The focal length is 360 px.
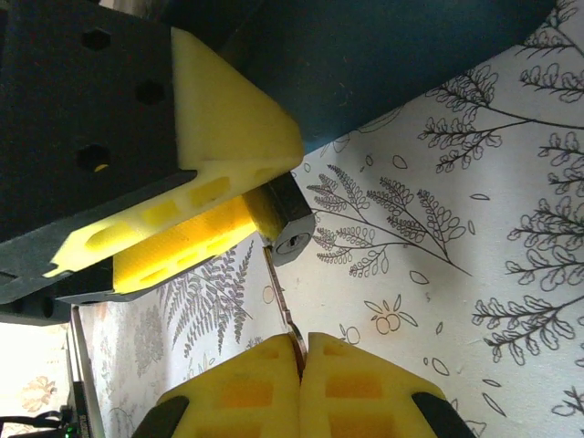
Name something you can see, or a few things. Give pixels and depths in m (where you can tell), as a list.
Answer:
- small dark padlock [285, 224]: 0.091 m
- thin key [278, 292]

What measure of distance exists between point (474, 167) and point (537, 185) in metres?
0.017

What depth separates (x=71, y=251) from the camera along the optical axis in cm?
7.0

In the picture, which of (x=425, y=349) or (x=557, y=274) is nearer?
(x=557, y=274)

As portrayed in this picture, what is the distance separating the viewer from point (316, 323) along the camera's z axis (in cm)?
13.1

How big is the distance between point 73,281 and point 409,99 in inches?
4.55

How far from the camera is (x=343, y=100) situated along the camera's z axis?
0.110m

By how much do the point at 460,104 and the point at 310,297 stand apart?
82 mm

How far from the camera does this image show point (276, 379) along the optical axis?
6.9 cm

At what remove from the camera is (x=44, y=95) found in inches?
2.62

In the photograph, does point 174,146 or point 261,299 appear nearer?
point 174,146

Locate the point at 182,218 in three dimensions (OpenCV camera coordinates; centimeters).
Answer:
(-2.6, 0.0, 8.3)

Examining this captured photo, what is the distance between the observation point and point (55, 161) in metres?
0.063

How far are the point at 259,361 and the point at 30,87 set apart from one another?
7.0 cm

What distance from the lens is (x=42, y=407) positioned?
63.4 cm

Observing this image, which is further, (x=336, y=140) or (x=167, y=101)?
(x=336, y=140)

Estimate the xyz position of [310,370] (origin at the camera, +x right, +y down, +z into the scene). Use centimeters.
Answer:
(0.3, 3.0, 7.1)

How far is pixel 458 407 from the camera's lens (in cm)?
8.6
